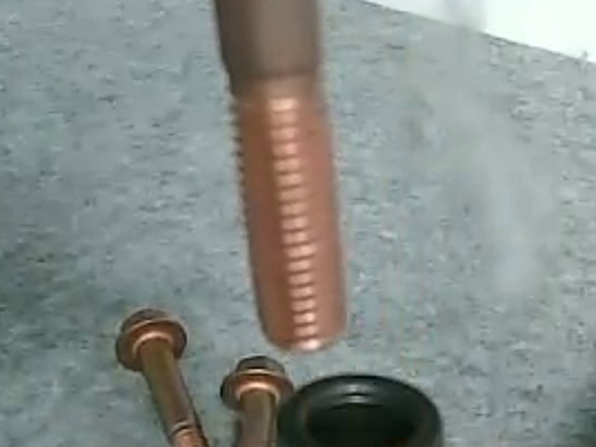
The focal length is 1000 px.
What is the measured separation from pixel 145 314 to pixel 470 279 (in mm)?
108

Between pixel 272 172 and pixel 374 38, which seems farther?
pixel 374 38

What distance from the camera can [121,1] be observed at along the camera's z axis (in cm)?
51.1

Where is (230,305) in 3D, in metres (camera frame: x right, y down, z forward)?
(-0.021, 0.026, 0.319)

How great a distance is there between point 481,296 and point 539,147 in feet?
0.35

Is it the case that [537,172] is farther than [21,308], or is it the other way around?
[537,172]

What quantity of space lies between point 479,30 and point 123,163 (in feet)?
0.69

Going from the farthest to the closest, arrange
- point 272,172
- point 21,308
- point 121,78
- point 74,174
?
1. point 121,78
2. point 74,174
3. point 21,308
4. point 272,172

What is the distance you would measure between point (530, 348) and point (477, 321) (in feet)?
0.07

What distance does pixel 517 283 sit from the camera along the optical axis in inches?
13.08

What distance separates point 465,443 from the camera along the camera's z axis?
0.27 meters

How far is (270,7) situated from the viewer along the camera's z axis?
9.5 cm

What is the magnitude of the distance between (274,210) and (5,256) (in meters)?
0.26

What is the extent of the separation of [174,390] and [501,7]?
0.994ft

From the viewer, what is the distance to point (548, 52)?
19.15 inches

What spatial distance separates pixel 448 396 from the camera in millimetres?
286

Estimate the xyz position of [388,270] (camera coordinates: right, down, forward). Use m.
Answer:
(0.030, 0.016, 0.337)

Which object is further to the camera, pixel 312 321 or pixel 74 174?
pixel 74 174

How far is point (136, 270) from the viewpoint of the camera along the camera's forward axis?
1.093ft

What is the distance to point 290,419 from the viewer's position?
11.2cm

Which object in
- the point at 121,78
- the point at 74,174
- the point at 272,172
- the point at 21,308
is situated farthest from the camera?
the point at 121,78

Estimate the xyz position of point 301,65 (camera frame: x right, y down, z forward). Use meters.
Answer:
(0.000, -0.015, 0.097)

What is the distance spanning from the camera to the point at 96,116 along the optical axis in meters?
0.41
